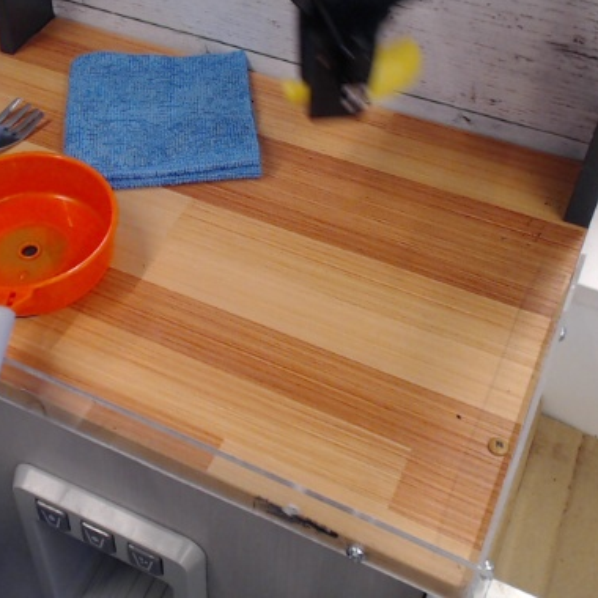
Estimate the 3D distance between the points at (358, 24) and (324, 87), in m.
0.05
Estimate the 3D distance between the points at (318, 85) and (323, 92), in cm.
1.4
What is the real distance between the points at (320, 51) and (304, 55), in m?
0.05
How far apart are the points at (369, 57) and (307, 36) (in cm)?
5.0
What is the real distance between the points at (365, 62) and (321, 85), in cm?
2.2
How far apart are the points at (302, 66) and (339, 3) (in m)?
0.07
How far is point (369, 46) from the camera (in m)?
0.39
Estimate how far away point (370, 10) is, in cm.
40.1
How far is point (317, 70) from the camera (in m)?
0.42
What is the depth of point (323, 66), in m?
0.42
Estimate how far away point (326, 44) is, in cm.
41.1
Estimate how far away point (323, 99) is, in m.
0.45
